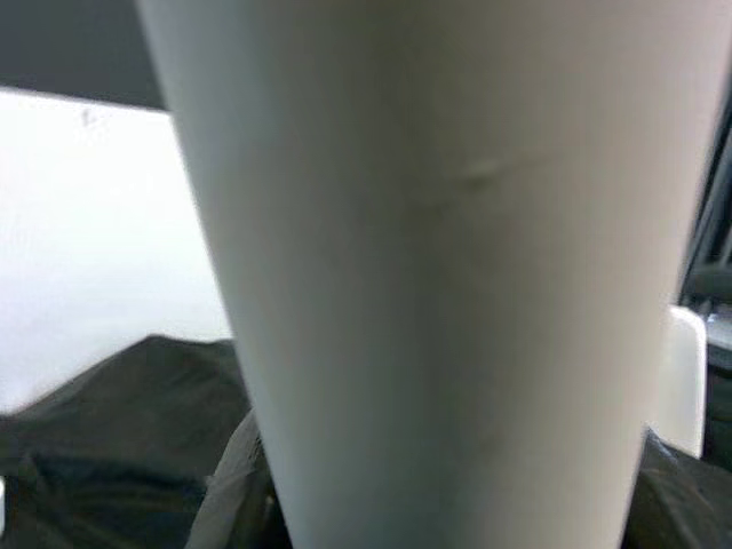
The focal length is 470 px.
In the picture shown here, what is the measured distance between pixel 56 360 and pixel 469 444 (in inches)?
23.83

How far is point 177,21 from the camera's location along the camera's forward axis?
0.149 feet

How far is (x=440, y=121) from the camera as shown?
0.131 ft

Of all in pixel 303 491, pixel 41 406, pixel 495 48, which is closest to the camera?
pixel 495 48

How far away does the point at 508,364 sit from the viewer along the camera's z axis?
4.8 centimetres

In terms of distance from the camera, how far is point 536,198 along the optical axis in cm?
4.3

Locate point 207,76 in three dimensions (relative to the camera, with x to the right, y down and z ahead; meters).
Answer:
(-0.017, -0.020, 0.046)

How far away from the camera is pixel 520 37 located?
0.04 m

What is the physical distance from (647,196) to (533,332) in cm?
1.7

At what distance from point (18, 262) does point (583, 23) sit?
56.8cm

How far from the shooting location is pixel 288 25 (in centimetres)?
4.0

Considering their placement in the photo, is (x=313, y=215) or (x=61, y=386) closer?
(x=313, y=215)

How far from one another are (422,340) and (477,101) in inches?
0.91

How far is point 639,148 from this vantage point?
4.3 centimetres

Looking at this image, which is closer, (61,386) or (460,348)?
(460,348)

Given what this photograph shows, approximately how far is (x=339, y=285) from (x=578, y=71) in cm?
2.9

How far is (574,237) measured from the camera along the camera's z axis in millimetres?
45

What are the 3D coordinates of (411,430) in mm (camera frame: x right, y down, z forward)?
(4, 17, 51)

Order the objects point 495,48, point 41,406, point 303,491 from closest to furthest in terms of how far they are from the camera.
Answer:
1. point 495,48
2. point 303,491
3. point 41,406

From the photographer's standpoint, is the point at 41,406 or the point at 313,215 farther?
the point at 41,406

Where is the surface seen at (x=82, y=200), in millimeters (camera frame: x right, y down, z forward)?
(-316, -79, 494)

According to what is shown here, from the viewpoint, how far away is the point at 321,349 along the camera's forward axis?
5.1cm
